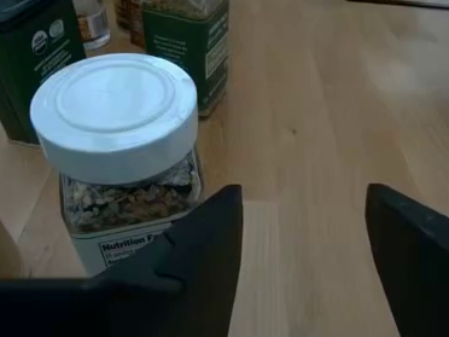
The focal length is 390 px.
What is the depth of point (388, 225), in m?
0.09
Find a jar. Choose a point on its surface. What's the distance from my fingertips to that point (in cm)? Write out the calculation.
Where the fingertips would meet: pixel (306, 201), depth ≈ 10.9 cm
Jar: pixel (115, 103), depth ≈ 10.7 cm
Ahead = object depth - fingertip depth = 10.7 - 10.9 = -0.2 cm
Right of the fingertips ≈ -5.3 cm
Down from the fingertips ≈ -2.7 cm
Distance = √(ahead² + right² + down²) = √((-0.2)² + (-5.3)² + (-2.7)²) = 6.0 cm
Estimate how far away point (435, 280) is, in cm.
7.0
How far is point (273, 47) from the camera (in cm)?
34.9
